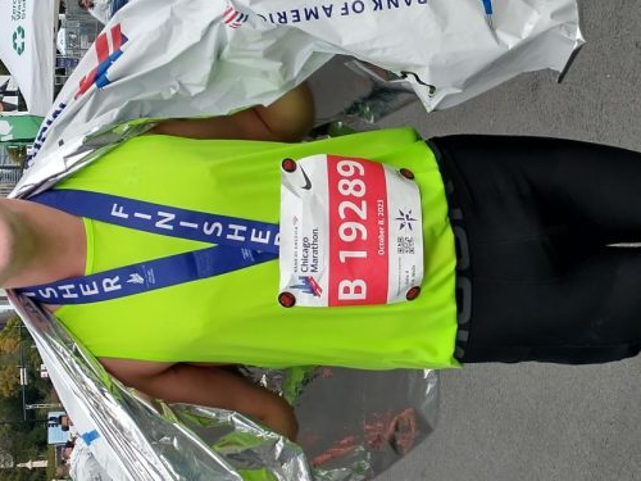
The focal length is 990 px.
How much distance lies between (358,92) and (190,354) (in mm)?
1207

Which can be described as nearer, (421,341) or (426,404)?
(421,341)

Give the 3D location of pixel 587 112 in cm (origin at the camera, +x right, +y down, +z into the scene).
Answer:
(132, -63, 479)

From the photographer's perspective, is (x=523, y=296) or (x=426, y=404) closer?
(x=523, y=296)

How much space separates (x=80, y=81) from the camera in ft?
10.6

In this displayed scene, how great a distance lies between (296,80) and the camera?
3.22 metres

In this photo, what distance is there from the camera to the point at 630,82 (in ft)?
14.5

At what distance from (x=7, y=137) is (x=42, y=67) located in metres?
3.73

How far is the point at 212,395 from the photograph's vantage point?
10.8 ft

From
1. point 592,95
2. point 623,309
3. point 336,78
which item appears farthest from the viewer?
point 592,95

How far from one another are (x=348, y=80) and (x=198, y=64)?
0.67 metres

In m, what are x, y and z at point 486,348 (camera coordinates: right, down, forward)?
(0.48, 0.31, 2.81)

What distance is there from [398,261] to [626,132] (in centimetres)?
223

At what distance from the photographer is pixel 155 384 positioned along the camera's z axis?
125 inches

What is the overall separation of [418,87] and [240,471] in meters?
1.37

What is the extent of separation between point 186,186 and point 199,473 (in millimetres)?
963

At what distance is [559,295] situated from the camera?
2704 mm

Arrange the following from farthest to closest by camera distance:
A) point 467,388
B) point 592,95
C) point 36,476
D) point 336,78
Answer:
point 36,476, point 467,388, point 592,95, point 336,78

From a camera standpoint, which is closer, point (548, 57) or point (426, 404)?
point (548, 57)

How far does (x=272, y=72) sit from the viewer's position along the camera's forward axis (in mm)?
3146

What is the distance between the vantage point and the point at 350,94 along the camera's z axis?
3574 mm

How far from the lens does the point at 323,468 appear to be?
3.83m

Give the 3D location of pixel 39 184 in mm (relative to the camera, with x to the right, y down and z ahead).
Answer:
(-814, -165, 2981)
